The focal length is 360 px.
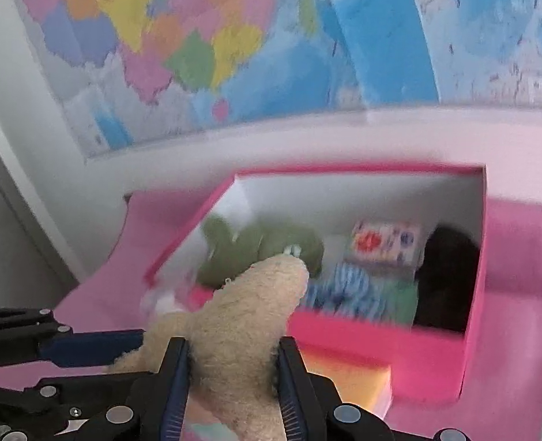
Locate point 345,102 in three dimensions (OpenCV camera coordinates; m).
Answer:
(0.077, -0.122, 0.348)

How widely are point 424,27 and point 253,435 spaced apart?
317 millimetres

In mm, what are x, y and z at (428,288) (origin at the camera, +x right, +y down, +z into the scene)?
(109, 44, 225)

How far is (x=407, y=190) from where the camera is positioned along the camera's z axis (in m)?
0.323

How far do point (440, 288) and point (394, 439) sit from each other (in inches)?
7.06

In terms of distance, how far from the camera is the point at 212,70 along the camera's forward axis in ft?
1.365

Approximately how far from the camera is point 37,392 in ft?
0.327

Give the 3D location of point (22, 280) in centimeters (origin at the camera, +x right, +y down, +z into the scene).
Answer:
(-104.6, 23.2, 122.8)

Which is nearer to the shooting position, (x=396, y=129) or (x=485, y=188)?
(x=485, y=188)

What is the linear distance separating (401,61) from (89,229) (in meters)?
1.082

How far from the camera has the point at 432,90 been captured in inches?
11.33

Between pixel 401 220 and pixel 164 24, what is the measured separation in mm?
378

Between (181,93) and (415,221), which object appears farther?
(181,93)

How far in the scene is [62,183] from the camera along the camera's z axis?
99.7 cm

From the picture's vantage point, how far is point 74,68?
58.4 cm

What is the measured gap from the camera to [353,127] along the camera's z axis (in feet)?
1.184

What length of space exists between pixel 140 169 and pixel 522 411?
2.260 feet

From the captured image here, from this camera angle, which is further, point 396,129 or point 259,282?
point 396,129

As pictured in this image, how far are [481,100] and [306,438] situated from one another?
309mm

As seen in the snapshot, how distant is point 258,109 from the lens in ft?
1.367

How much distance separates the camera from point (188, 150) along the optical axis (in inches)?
21.24

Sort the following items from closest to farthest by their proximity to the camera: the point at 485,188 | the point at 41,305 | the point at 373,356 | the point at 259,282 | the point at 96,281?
the point at 259,282, the point at 373,356, the point at 485,188, the point at 96,281, the point at 41,305

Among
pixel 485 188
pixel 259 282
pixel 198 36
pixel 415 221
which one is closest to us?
pixel 259 282
